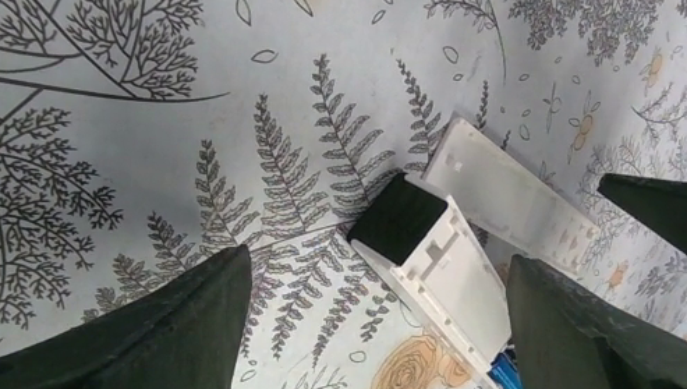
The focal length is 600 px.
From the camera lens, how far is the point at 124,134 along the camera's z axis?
13.2cm

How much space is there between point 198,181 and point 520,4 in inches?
4.90

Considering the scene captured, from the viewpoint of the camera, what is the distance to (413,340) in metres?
0.233

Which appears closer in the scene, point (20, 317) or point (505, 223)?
point (20, 317)

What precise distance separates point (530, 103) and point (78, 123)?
0.161 metres

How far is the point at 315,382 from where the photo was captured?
0.670ft

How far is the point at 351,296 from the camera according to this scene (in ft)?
0.654

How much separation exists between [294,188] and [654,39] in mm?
204

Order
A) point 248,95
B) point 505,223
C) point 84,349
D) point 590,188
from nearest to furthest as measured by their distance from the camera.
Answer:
point 84,349 < point 248,95 < point 505,223 < point 590,188

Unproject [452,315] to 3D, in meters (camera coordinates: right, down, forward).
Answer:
(0.037, 0.040, 0.198)

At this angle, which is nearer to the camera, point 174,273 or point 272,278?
point 174,273

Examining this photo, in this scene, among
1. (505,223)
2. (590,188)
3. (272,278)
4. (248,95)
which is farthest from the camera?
(590,188)

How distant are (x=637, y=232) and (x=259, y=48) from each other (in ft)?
0.948

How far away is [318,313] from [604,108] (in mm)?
164

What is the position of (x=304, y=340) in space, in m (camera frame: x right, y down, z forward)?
(-0.012, 0.047, 0.193)

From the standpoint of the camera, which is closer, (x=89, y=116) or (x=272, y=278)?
(x=89, y=116)

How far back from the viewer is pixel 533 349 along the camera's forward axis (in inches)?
4.91

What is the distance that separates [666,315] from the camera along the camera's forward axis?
0.458 meters

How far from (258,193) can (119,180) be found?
37 mm

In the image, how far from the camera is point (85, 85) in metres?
0.124

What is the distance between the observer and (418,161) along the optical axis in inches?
7.70

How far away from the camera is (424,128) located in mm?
192

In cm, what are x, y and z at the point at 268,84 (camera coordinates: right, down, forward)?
(-1.8, -2.7, 15.0)
